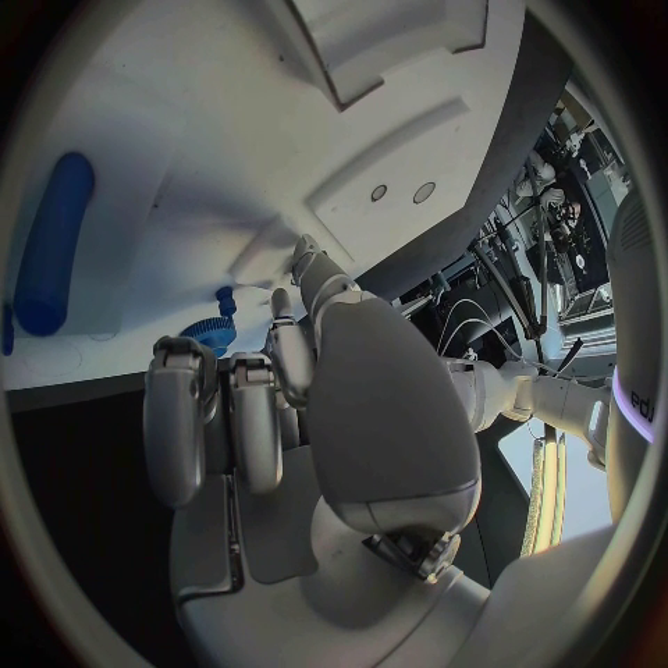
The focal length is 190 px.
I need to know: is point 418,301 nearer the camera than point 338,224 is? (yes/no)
no

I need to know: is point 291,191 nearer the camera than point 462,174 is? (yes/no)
yes

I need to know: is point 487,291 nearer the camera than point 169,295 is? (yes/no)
no

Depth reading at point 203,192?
Looks like 6.3 cm.

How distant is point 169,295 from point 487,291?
Around 159.8 cm.

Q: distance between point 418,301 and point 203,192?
Estimated: 163.0 cm.

